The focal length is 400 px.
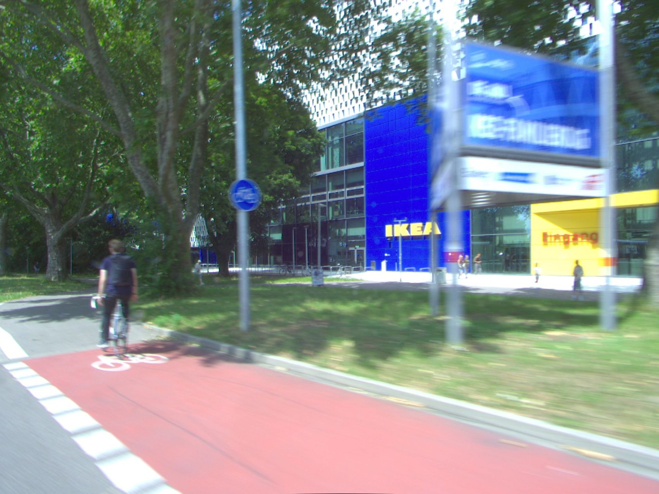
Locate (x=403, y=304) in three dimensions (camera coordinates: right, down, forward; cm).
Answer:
(201, 150, 1085)

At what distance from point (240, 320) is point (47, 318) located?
5566 mm

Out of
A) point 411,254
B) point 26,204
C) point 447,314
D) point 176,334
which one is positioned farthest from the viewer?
point 411,254

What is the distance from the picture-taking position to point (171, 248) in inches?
530

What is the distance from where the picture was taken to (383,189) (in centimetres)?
3821

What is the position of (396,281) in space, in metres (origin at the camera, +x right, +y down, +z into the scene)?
(4.67, 2.30, 28.06)

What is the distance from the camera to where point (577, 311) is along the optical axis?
9512 millimetres

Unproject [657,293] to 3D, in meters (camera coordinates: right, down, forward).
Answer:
(7.56, 1.02, 9.09)

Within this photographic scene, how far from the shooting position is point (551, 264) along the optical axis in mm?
27855

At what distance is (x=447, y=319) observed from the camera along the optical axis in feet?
27.1

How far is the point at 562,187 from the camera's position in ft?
21.0

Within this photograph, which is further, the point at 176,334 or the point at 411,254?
the point at 411,254

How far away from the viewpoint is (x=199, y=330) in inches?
324

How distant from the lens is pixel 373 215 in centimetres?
3906

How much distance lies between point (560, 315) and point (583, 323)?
1029 millimetres

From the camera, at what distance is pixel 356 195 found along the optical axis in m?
40.9

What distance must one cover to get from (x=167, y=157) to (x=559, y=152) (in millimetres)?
9385

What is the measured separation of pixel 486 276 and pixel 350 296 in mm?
19945

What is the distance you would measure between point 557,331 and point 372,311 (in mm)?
4055

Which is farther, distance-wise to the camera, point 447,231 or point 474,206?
point 447,231

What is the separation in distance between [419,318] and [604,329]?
3.38 meters

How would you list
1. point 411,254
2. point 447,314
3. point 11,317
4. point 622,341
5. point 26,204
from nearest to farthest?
1. point 622,341
2. point 447,314
3. point 11,317
4. point 26,204
5. point 411,254

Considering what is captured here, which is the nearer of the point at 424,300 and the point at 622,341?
the point at 622,341
